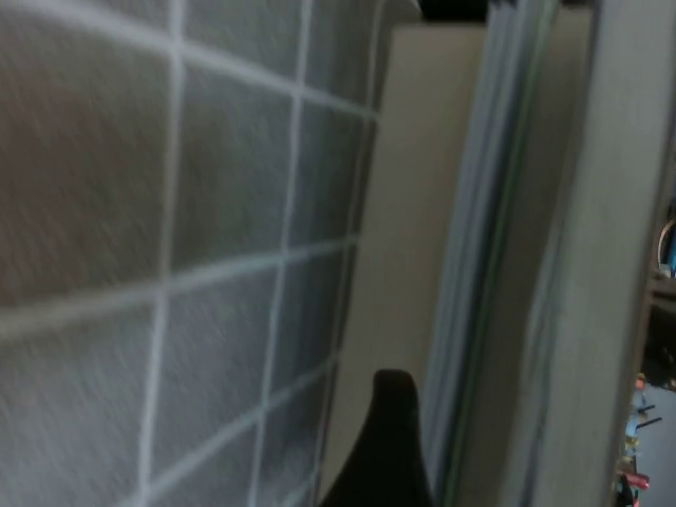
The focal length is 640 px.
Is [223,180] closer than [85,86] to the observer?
No

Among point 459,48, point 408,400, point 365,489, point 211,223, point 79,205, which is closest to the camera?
point 365,489

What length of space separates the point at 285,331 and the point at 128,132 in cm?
10.0

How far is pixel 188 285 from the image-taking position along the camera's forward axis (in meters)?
0.161

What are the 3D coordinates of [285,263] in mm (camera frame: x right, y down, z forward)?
(-16, 0, 208)

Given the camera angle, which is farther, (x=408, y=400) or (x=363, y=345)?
(x=363, y=345)

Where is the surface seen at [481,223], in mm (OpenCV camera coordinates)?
(42, -11, 182)

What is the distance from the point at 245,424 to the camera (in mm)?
201

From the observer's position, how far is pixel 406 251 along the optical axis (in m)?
0.224

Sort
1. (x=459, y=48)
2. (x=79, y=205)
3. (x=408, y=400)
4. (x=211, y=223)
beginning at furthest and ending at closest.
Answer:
(x=459, y=48), (x=211, y=223), (x=79, y=205), (x=408, y=400)

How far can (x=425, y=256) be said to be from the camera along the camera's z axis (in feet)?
0.719

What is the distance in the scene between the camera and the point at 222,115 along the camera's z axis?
0.163 metres

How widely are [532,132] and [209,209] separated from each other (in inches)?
3.64

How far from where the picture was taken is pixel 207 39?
15.3cm

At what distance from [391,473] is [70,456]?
0.276 feet

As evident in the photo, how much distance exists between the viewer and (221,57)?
0.521 feet

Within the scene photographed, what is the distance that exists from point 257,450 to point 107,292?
9.6cm

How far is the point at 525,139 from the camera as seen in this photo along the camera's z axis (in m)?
0.182

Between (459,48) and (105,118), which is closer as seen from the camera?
(105,118)

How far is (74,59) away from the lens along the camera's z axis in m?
0.119

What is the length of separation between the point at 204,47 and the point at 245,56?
0.018m

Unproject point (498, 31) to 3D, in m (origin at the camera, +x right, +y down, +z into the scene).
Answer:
(0.046, -0.065, 0.180)
